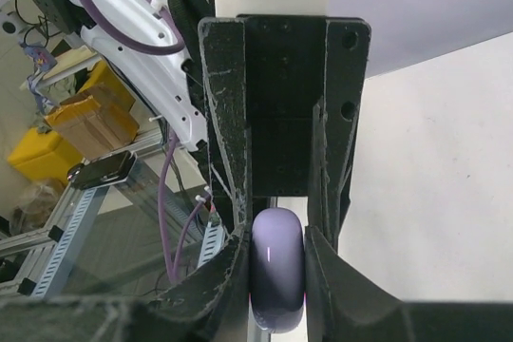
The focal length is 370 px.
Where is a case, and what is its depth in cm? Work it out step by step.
Position in the image: (277, 276)
Opposite edges: (277, 207), (277, 332)
Size in pixels = 332 - 207 = 125 px
Actual size: about 4.5 cm
Depth = focal length * actual size / size in pixels = 370 * 4.5 / 125 = 13.3 cm
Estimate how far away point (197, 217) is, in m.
0.649
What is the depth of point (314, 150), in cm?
17.4
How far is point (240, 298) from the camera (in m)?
0.101
